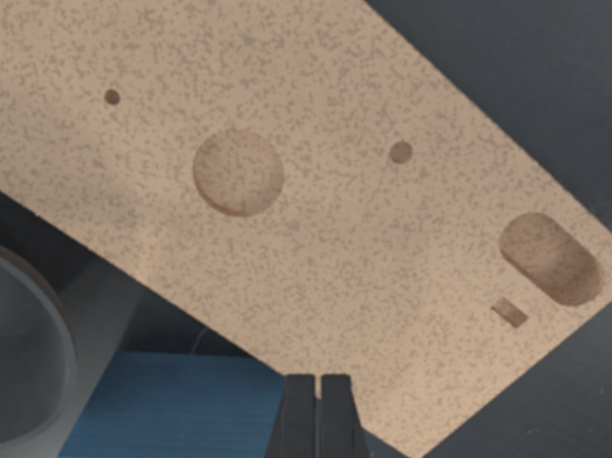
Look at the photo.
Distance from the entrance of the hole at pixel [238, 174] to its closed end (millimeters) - 5 millimetres
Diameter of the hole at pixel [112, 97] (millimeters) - 4 millimetres
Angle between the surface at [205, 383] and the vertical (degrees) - 0 deg
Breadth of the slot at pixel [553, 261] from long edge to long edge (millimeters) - 19 millimetres
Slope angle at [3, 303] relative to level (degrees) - 0 deg
